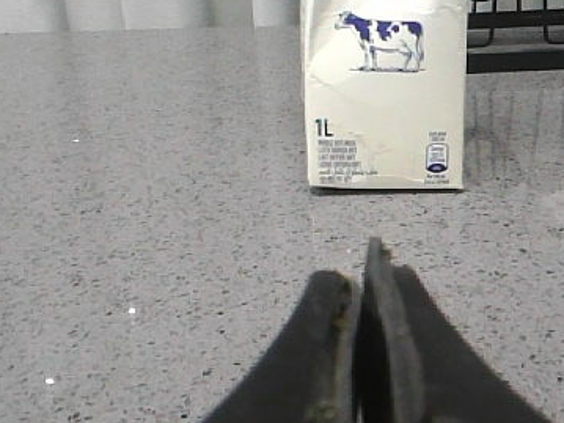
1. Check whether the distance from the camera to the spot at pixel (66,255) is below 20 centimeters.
no
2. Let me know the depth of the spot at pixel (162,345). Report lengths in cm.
That's 27.8 centimeters.
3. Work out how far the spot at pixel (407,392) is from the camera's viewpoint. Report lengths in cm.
It's 7.9 centimeters away.
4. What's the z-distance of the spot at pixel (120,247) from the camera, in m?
0.345 meters, roughly.
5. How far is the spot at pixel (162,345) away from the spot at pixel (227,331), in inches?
Close to 0.9 inches.
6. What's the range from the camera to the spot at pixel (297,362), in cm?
That's 8.6 centimeters.
